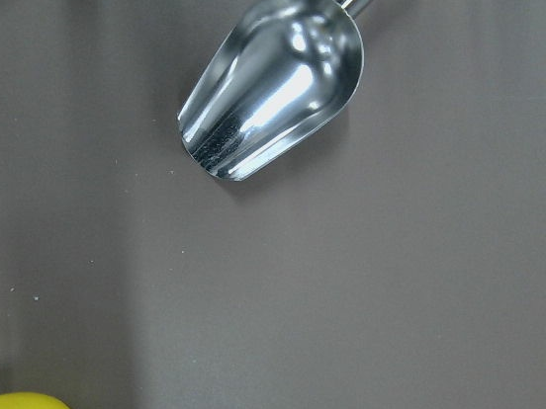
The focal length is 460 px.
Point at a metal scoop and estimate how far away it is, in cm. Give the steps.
Pixel: (275, 78)
Endpoints: (235, 27), (338, 113)
Span in the image = sqrt((338 - 235)**2 + (113 - 27)**2) = 134 px
Actual span ~ 9.7 cm
Distance = focal length * actual span / span in the image = 460 * 9.7 / 134 = 33.3 cm
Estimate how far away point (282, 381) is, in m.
0.367
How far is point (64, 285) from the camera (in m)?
0.357
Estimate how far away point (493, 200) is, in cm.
37.2
